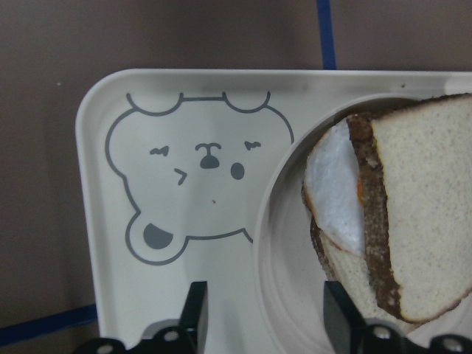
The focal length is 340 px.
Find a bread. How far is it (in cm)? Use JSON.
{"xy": [411, 150], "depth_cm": 19.1}
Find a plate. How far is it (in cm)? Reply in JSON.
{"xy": [290, 276], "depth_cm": 22.1}
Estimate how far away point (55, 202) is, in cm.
19.5
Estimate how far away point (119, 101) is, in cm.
20.3
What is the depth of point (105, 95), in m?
0.20
